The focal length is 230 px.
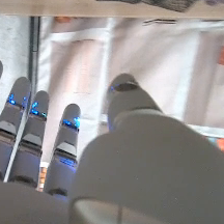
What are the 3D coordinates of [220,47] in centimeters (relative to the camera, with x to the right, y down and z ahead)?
(20.3, -11.9, 58.0)

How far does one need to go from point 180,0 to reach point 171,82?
0.380m

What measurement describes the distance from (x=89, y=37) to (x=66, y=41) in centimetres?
6.3

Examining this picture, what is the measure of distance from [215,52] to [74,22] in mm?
324

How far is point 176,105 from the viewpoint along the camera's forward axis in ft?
1.964

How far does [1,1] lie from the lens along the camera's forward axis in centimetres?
52.2

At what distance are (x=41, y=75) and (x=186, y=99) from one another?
372 mm

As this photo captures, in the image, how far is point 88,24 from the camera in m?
0.626

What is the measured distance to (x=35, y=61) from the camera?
66.5cm

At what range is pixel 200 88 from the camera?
58.9 centimetres

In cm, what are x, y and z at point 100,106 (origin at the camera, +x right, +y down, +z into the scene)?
(-3.6, -1.3, 63.3)

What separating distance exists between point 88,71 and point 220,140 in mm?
324

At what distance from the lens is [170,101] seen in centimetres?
60.1

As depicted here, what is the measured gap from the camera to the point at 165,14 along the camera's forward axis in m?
0.556

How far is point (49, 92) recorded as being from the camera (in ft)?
2.160

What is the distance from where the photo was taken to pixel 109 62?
24.59 inches

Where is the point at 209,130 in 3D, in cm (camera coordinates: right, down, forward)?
(19.3, 3.9, 58.8)
